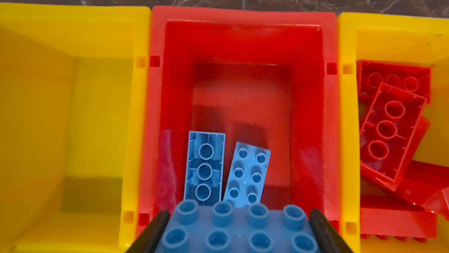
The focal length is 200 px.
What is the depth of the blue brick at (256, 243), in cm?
6.7
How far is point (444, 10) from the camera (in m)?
0.210
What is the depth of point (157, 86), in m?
0.124
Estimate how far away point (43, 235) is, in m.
0.158
